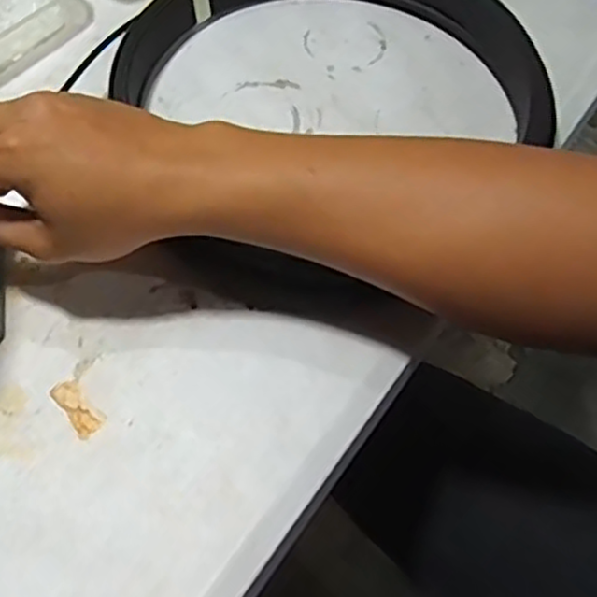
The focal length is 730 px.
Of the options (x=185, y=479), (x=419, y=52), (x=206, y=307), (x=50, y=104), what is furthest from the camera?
(x=419, y=52)

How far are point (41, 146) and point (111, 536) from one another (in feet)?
0.61

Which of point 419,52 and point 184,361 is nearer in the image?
point 184,361

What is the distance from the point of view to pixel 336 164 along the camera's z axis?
0.34 m

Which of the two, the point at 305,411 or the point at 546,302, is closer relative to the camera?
the point at 546,302

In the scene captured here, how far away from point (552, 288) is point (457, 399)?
0.25 m

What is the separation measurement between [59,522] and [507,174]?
0.27 meters

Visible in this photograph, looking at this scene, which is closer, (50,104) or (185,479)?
(50,104)

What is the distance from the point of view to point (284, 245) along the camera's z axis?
13.94 inches

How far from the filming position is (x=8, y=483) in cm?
36.9

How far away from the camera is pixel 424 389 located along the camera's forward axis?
1.849 feet

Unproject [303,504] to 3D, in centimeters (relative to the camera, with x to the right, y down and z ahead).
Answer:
(0.0, 9.4, 37.1)

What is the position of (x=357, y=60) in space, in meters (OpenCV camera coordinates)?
(0.042, -0.171, 0.509)

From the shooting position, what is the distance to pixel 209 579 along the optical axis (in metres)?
0.35

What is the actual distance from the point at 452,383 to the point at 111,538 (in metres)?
0.31

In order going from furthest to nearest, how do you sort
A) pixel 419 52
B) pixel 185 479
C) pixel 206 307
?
pixel 419 52 → pixel 206 307 → pixel 185 479

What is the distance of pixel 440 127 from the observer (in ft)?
1.59

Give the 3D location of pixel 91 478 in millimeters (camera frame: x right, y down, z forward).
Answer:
(-104, 87, 373)

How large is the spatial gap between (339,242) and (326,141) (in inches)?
2.09

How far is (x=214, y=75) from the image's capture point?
497 millimetres

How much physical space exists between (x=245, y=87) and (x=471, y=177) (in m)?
0.21

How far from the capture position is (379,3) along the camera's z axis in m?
0.53

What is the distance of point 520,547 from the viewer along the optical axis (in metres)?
0.51
